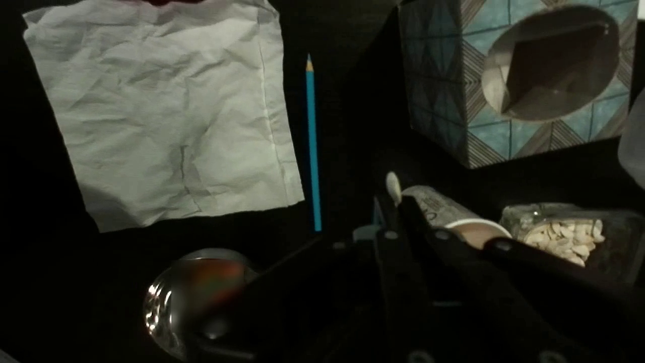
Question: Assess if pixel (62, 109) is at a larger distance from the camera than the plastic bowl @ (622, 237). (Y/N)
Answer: N

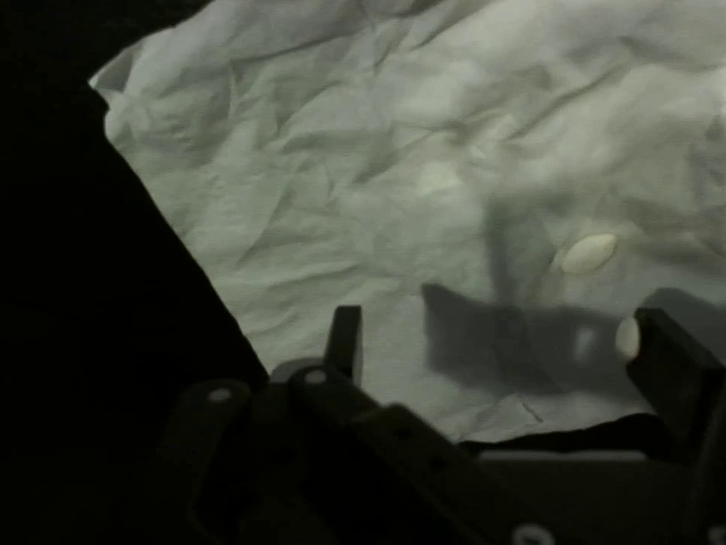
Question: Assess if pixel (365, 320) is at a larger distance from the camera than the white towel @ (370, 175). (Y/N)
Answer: Y

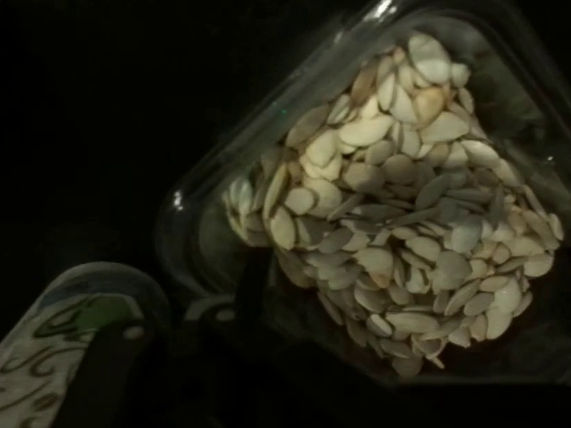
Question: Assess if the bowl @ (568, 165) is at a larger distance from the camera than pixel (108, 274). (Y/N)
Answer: N

